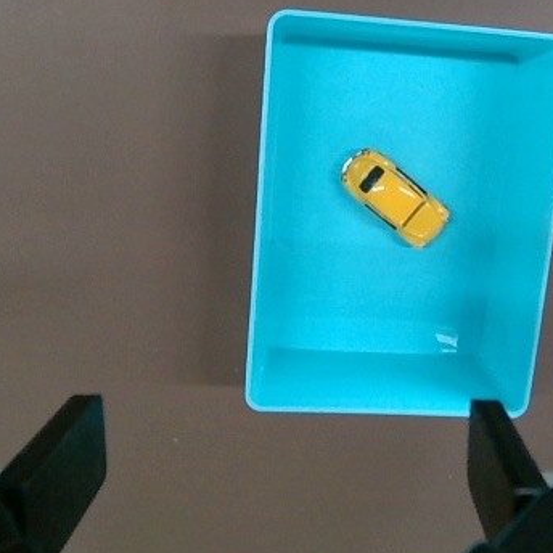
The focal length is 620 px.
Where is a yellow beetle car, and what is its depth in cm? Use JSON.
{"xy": [373, 177], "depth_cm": 53.9}
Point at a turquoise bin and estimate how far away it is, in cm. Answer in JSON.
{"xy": [370, 322], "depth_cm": 60.6}
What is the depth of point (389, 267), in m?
0.598
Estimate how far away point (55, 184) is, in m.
0.561
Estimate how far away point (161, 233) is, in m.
0.576
